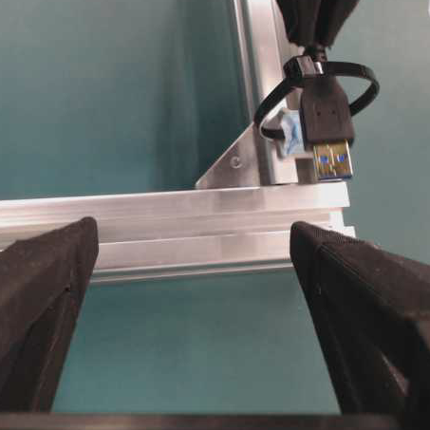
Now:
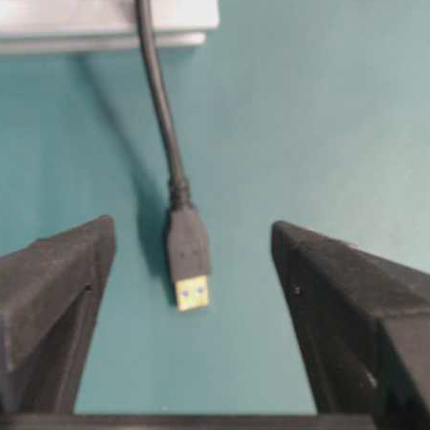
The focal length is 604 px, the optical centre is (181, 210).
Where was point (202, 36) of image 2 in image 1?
hidden
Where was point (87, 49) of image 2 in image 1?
[234, 271]
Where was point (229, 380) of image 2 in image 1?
out of view
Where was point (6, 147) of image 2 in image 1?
[160, 362]
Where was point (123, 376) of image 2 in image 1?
out of view
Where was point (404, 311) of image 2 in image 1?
on the gripper
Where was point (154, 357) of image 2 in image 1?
out of view
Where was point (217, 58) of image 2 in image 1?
hidden
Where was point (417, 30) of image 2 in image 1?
out of view
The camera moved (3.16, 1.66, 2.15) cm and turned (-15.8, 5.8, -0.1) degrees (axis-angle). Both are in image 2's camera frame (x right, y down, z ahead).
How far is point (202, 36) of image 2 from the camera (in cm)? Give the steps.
In image 1: hidden, so can't triangulate
Depth ≈ 23.0 cm
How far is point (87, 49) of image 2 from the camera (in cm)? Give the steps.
In image 1: (234, 271)
Lens distortion: small
With the camera's turn undone = (234, 271) rotated by (15.8, -5.8, 0.1) degrees = (173, 103)
Shift in x = 173 − 87 = 86 px
Pixels from centre = 173 − 181 = -8 px
Depth = (focal length × move right − pixels from centre × move ahead) ÷ shift = (604 × 3.16 − (-8) × 2.15) ÷ 86 = (1908.64 − (-17.2)) ÷ 86 = 1925.84 ÷ 86 = 22.4 cm
